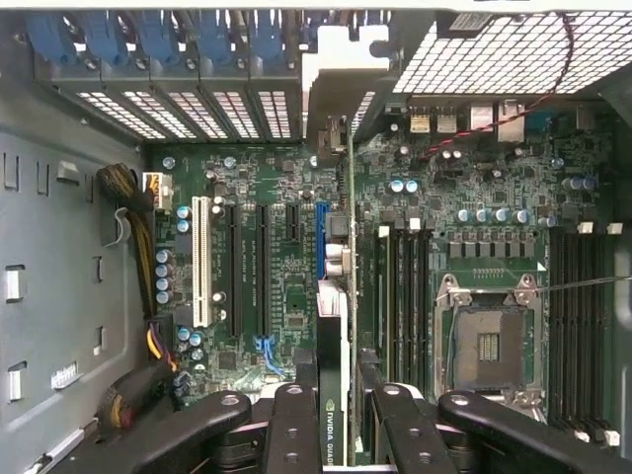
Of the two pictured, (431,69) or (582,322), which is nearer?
(431,69)

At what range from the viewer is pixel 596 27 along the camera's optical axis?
15.4cm

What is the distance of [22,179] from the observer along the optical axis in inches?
5.97

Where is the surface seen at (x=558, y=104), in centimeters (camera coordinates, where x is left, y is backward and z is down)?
(-15.5, -24.5, -8.8)

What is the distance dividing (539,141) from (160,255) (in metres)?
0.272

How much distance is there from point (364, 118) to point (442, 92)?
5.6 centimetres

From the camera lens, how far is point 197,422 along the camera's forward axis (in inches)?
3.52

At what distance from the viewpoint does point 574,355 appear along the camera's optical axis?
0.885 feet

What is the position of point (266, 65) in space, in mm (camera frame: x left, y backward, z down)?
(20, -158, -72)

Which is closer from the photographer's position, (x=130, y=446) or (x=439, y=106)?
(x=130, y=446)

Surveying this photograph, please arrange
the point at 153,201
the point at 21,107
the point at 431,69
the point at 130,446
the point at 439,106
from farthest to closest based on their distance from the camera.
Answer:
1. the point at 439,106
2. the point at 153,201
3. the point at 431,69
4. the point at 21,107
5. the point at 130,446

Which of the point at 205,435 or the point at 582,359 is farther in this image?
the point at 582,359

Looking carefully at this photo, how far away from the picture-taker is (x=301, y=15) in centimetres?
14.8

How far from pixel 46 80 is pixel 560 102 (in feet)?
0.914

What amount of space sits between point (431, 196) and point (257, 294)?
0.137 metres

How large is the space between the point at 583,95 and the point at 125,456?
285 mm

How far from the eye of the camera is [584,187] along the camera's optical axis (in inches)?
10.59

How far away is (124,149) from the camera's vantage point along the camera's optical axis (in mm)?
238

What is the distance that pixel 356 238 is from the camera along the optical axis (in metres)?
0.267

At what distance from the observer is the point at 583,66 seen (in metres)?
0.193

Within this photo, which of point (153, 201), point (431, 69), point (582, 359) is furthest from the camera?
point (582, 359)

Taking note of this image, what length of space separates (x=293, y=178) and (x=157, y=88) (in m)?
0.115

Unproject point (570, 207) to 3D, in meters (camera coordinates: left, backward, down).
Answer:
(-0.176, -0.265, -0.023)
